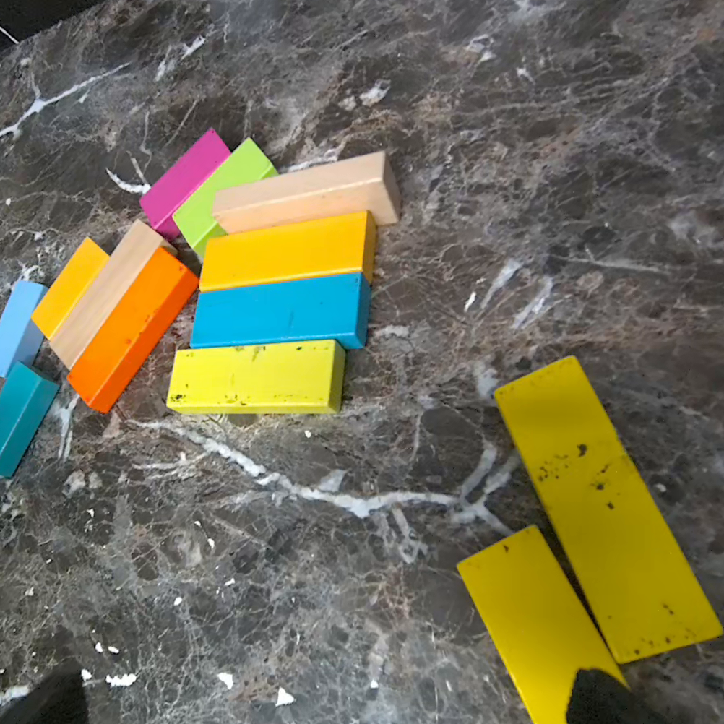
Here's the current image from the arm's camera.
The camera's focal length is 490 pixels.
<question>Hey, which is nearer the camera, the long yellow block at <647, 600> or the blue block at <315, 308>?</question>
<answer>Pretty sure it's the long yellow block.</answer>
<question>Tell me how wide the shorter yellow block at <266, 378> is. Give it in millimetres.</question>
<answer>Somewhere near 30 mm.</answer>
